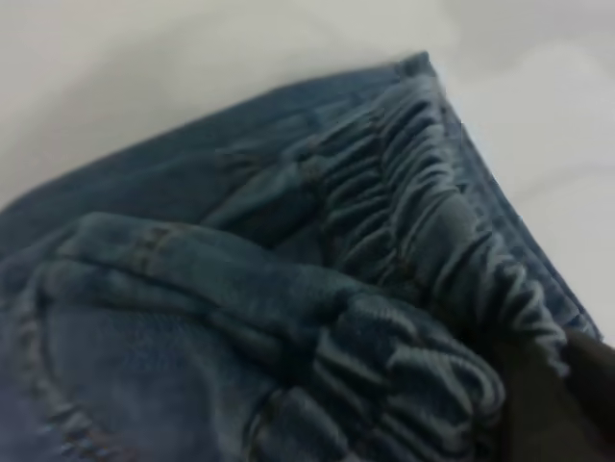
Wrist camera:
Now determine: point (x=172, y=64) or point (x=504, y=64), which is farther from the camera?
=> point (x=504, y=64)
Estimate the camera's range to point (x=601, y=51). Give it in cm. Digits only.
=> 39.0
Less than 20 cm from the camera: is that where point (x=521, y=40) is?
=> no
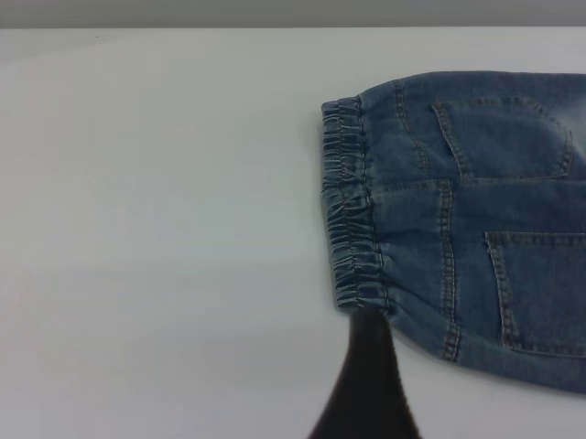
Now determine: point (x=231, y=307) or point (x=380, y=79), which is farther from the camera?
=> point (x=380, y=79)
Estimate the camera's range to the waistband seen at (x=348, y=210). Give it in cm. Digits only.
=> 51.2
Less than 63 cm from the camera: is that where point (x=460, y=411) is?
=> yes
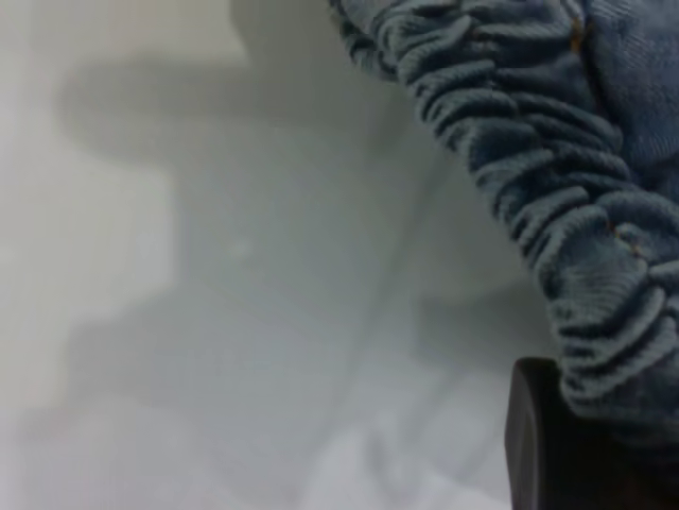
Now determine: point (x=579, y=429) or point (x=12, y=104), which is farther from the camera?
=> point (x=12, y=104)
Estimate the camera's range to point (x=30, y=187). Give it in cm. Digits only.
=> 19.2
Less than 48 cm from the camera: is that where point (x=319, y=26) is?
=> yes
